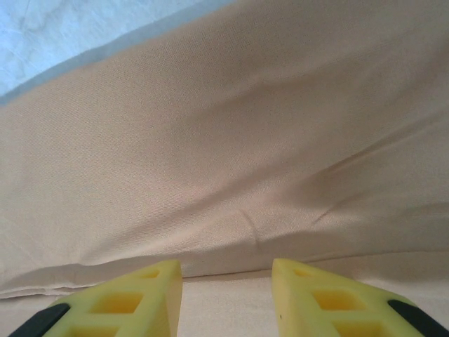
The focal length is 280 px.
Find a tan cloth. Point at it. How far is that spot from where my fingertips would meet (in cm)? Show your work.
Where the fingertips would meet: pixel (225, 273), depth ≈ 9.3 cm
Tan cloth: pixel (224, 141), depth ≈ 10.7 cm
Ahead = object depth - fingertip depth = 10.7 - 9.3 = 1.4 cm
Right of the fingertips ≈ 0.0 cm
Down from the fingertips ≈ -4.6 cm
Straight-line distance = √(ahead² + right² + down²) = √(1.4² + 0.0² + (-4.6)²) = 4.8 cm
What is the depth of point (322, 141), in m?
0.10
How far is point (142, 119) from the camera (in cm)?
11.2
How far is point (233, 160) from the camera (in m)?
0.11
